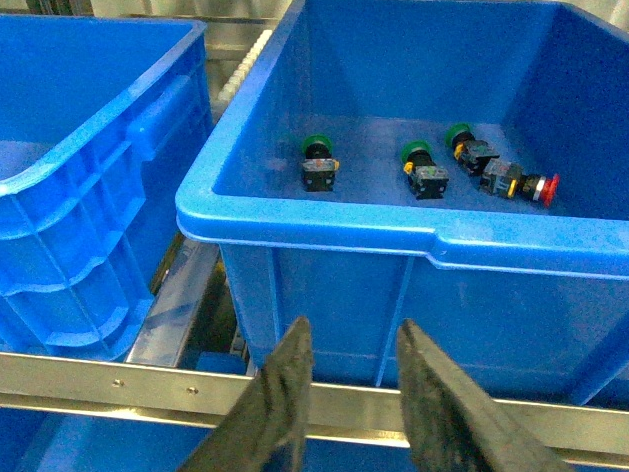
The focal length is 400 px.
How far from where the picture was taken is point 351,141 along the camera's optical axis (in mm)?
581

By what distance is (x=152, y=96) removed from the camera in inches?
12.61

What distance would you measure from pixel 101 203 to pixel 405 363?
0.241 meters

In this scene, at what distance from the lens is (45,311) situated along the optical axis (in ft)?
0.872

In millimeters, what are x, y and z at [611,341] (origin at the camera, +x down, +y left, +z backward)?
(61, -172, -227)

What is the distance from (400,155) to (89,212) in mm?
399

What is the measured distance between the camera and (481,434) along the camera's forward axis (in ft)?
0.205

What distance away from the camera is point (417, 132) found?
0.612m

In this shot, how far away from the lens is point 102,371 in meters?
0.258

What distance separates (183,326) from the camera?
308 millimetres

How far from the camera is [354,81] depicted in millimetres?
602

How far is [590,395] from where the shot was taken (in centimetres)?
25.3

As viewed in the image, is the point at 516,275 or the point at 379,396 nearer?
the point at 516,275

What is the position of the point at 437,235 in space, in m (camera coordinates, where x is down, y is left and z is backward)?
(0.000, -0.051, -0.166)

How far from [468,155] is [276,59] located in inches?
11.59

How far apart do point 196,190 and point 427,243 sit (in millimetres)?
108

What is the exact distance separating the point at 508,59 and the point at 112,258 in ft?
1.865

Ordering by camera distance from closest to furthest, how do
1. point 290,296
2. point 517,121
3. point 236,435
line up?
point 236,435, point 290,296, point 517,121

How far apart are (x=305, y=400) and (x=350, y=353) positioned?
18.5cm

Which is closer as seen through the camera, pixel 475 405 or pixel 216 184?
pixel 475 405

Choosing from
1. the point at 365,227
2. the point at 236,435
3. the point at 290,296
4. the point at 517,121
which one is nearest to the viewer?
the point at 236,435

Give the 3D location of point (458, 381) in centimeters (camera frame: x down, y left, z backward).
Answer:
(2.7, -2.7, -7.3)

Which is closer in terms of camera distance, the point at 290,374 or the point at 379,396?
the point at 290,374
